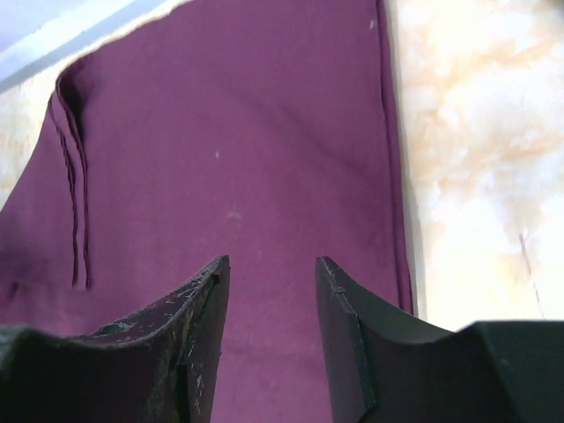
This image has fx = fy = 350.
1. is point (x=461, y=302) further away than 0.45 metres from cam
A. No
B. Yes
A. No
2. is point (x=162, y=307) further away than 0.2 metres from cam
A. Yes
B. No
B. No
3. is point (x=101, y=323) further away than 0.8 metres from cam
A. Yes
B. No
B. No
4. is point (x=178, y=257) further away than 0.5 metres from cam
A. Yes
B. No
B. No
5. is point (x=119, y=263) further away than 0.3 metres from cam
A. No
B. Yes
B. Yes
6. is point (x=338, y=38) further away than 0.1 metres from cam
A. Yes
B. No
A. Yes
